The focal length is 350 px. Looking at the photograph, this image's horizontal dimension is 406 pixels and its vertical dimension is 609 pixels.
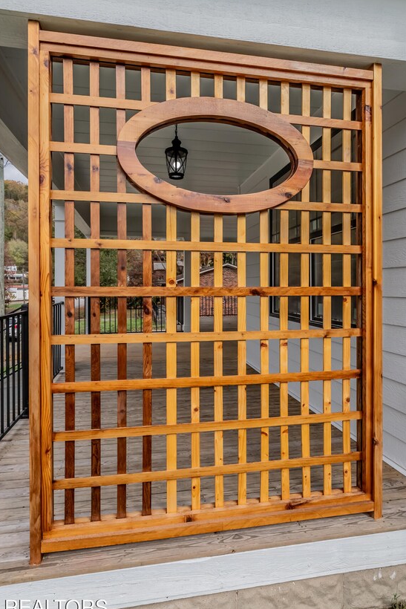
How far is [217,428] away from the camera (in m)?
1.68

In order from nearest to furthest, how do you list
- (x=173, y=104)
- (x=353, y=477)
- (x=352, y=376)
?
1. (x=173, y=104)
2. (x=352, y=376)
3. (x=353, y=477)

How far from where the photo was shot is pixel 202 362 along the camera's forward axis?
203 inches

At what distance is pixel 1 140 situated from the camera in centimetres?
285

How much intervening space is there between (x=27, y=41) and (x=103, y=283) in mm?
16842

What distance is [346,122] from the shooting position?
1703 mm

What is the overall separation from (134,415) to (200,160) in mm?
2874

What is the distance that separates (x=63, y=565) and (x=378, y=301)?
184 centimetres

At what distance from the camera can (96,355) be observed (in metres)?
1.56

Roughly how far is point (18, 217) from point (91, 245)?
67.0ft

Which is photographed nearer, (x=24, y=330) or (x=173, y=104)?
(x=173, y=104)

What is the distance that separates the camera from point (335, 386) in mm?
2949

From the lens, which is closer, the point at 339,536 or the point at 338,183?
the point at 339,536

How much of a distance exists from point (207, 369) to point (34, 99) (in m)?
3.83

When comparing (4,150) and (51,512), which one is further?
(4,150)

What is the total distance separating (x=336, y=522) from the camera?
69.6 inches

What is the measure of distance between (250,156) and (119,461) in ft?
11.2

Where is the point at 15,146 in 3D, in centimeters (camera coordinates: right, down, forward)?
(-170, -143, 301)

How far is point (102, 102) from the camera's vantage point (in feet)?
4.83

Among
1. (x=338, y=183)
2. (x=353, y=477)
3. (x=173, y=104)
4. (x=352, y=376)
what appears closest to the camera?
(x=173, y=104)

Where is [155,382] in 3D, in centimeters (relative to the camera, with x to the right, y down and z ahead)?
(-22, 35, 160)

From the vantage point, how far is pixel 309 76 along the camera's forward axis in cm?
164

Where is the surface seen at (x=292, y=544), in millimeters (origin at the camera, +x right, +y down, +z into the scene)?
(403, 1075, 1636)
